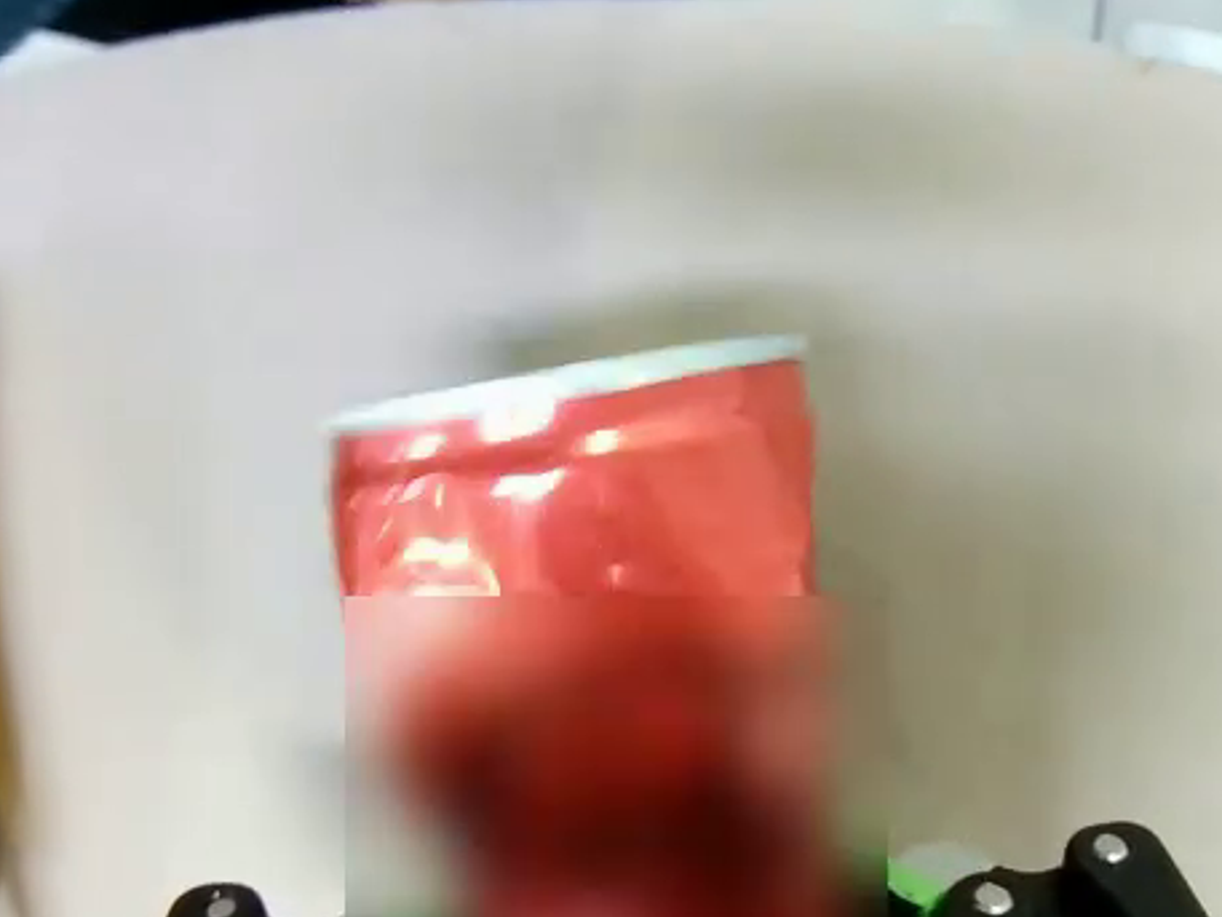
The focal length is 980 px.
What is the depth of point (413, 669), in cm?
10.2
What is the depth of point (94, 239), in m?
0.137
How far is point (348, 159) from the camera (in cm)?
13.1
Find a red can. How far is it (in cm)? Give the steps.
Pixel: (573, 485)
Endpoints: (385, 749), (828, 724)
Size in the image = √((828 − 385)² + (749 − 724)²) = 444 px
Actual size ≈ 4.7 cm
Distance = focal length × actual size / size in the image = 980 × 4.7 / 444 = 10.4 cm
